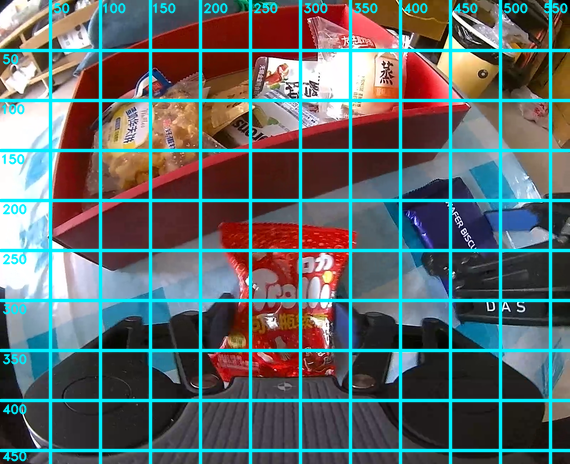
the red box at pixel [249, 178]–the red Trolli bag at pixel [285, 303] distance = 6.7 cm
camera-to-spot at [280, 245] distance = 14.3 cm
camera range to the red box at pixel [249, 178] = 13.3 cm
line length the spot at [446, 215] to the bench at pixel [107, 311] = 24.8 cm
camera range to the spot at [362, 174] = 17.6 cm
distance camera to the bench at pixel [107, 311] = 15.1 cm
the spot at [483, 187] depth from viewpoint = 19.5 cm
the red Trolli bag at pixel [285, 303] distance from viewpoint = 13.6 cm
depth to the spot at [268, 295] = 13.6 cm
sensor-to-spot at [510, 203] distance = 19.3 cm
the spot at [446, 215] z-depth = 16.6 cm
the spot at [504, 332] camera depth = 15.4 cm
